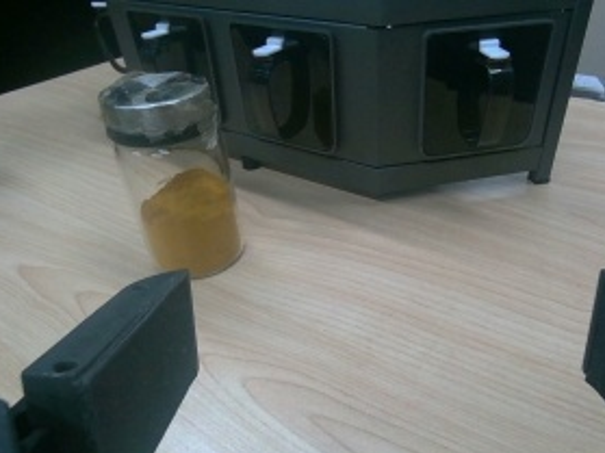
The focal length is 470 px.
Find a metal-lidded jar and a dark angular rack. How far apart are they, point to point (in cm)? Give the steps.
Metal-lidded jar: pixel (174, 174), depth ≈ 24.8 cm
Dark angular rack: pixel (378, 66), depth ≈ 28.4 cm
Gap across the image ≈ 13.1 cm
Depth gap = 28.4 − 24.8 = 3.6 cm
Straight-line distance = √(gap across the image² + depth gap²) = √(13.1² + 3.6²) = 13.6 cm
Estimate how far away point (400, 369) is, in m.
0.231
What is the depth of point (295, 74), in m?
0.312
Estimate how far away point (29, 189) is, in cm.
38.2
